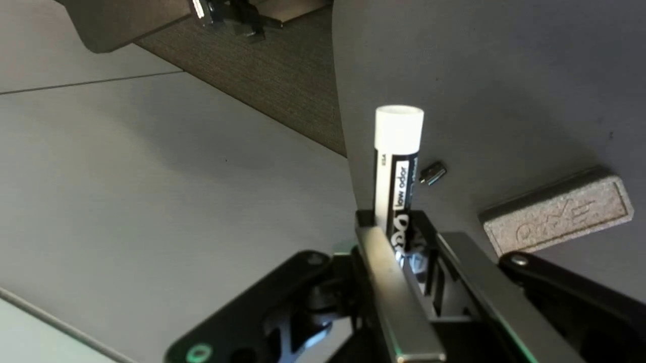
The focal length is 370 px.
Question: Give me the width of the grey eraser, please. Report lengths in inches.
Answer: 2.2

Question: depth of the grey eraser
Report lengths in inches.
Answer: 14.2

